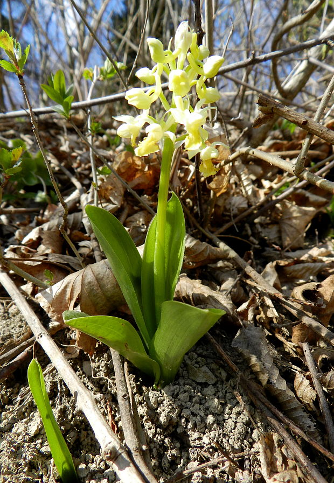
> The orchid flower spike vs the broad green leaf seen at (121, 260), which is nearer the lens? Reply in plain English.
The orchid flower spike, by the look of it.
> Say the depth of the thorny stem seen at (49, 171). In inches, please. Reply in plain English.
Its depth is about 9.2 inches.
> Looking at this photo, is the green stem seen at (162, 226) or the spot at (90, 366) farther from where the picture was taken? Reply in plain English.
I think the spot at (90, 366).
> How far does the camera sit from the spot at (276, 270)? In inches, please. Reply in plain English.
I'd estimate 12.0 inches.
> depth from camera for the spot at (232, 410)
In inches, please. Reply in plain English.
8.5 inches, roughly.
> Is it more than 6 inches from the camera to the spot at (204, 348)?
yes
